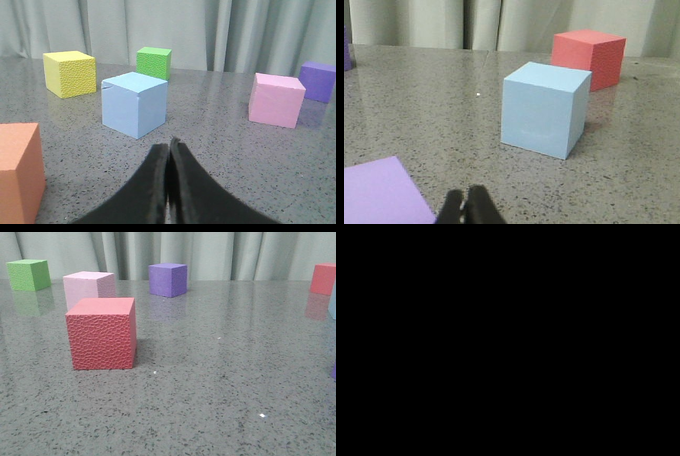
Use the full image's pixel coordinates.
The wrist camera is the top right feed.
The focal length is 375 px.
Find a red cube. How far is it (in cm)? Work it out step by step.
Position in the image: (589, 55)
Edge pixels: (552, 53), (621, 66)
Apparent size = sqrt((621 - 552)^2 + (66 - 53)^2) = 70 px
Physical size: about 8.6 cm
Depth = focal length * physical size / apparent size = 375 * 8.6 / 70 = 46.1 cm
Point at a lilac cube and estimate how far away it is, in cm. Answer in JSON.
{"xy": [347, 223], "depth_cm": 15.3}
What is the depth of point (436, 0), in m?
0.62
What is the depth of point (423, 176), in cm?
29.1
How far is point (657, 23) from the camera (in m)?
0.59
